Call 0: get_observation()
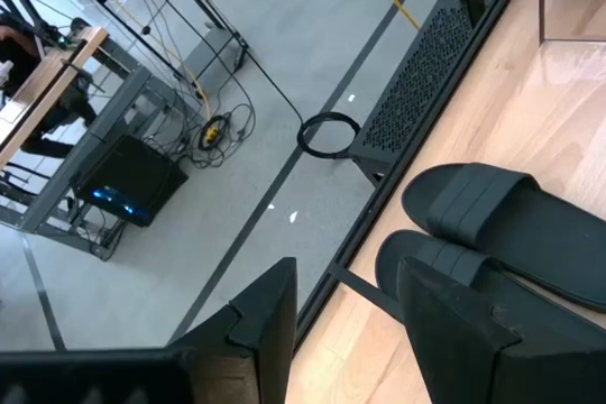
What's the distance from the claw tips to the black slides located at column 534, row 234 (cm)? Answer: 31.2 centimeters
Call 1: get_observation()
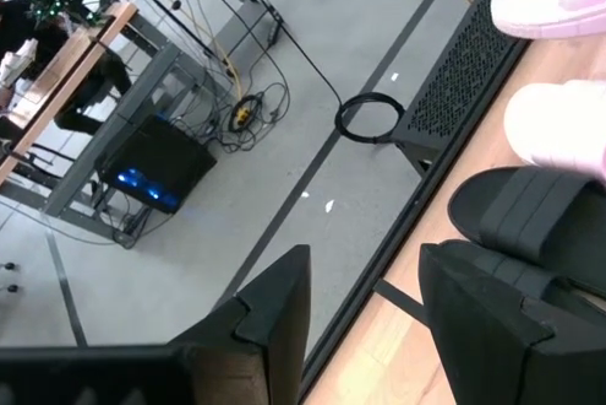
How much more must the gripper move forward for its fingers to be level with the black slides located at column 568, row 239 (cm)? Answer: 21.5 centimeters
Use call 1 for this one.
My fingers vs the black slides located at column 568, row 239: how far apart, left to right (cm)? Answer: 20.3 centimeters to the right
